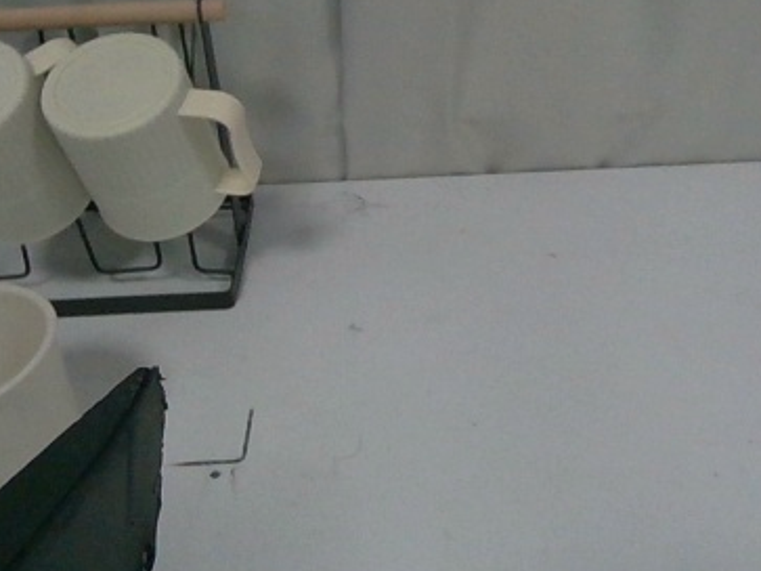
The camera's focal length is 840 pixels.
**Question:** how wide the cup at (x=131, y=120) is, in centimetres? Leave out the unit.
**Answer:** 8.5

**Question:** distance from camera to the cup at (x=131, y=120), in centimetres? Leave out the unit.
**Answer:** 42.0

